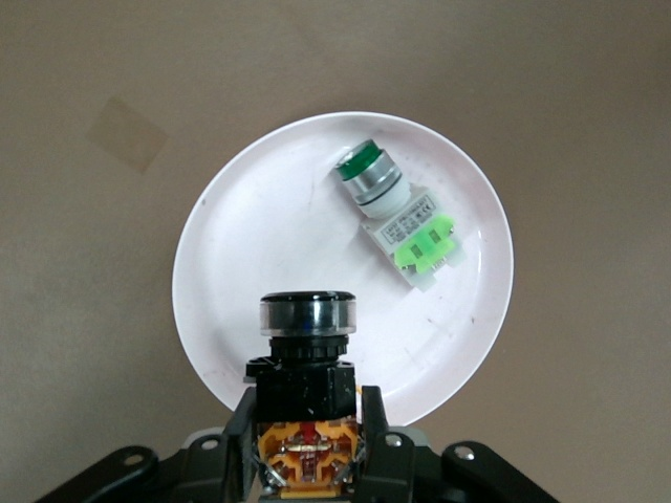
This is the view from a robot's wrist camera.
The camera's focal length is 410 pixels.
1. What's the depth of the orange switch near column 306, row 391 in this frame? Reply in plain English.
I'd say 0.138 meters.
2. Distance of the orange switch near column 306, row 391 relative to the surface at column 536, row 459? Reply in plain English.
About 0.246 meters.
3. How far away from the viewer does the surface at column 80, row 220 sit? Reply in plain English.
The surface at column 80, row 220 sits about 0.197 meters away.
